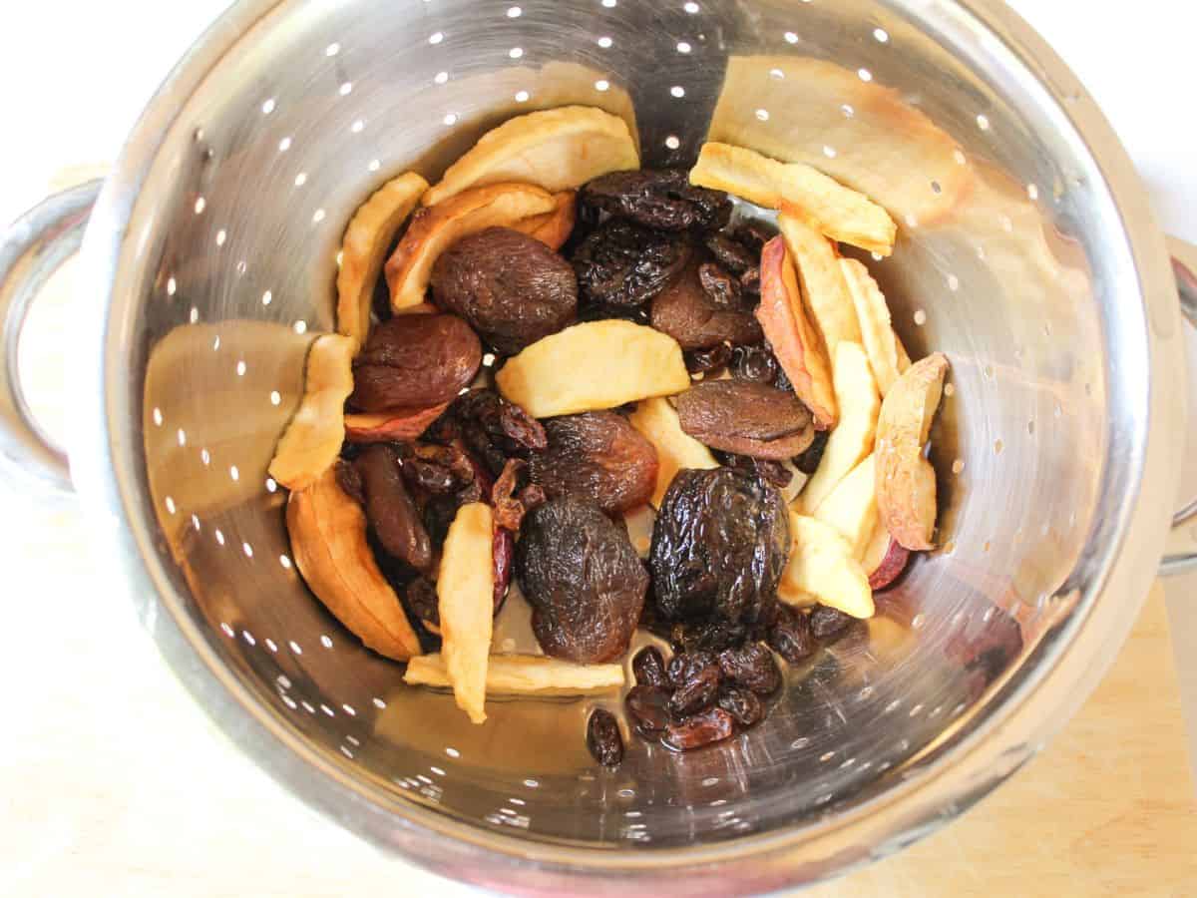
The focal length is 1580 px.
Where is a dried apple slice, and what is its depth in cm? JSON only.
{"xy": [523, 674], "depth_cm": 38.1}
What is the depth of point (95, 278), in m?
0.320
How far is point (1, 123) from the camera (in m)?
0.495
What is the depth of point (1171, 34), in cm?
46.2
